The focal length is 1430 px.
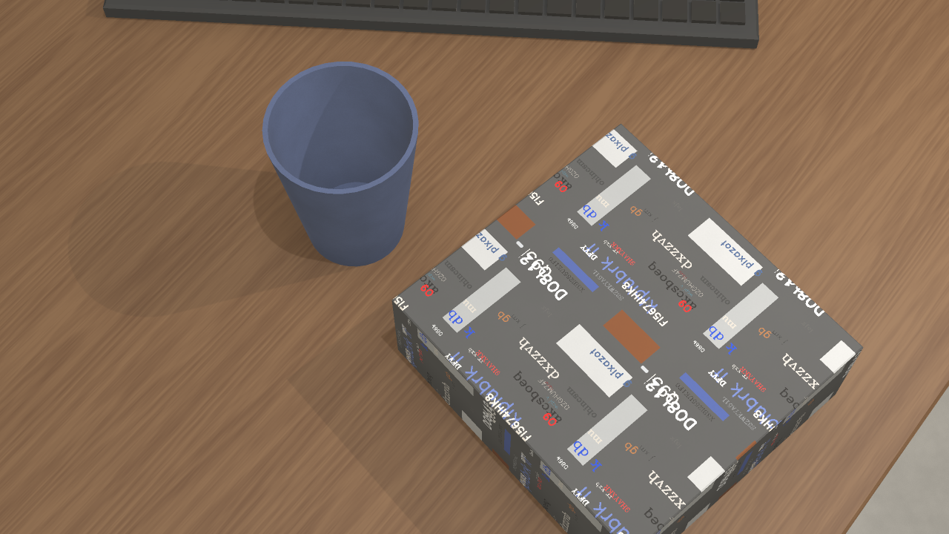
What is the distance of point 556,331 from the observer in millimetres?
781

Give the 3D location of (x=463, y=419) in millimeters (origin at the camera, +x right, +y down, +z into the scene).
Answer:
(-7, 88, 831)

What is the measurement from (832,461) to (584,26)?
324mm

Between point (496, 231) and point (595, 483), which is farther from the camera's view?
point (496, 231)

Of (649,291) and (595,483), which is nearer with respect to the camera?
(595,483)

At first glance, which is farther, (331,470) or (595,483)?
(331,470)

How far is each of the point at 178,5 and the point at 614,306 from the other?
1.224ft

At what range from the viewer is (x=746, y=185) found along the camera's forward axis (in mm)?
904

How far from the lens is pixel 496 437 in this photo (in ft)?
2.61

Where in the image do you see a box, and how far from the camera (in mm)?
[621, 345], 778 mm

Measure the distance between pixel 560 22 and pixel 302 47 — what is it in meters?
0.17

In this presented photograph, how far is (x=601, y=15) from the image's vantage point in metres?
0.95

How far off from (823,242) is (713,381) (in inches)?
6.49

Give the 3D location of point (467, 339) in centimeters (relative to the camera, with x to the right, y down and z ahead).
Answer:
(-0.4, 3.9, 77.9)

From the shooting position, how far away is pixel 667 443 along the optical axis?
2.468 ft

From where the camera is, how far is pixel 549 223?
2.662 ft

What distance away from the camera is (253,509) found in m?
0.81

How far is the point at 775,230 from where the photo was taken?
35.00 inches
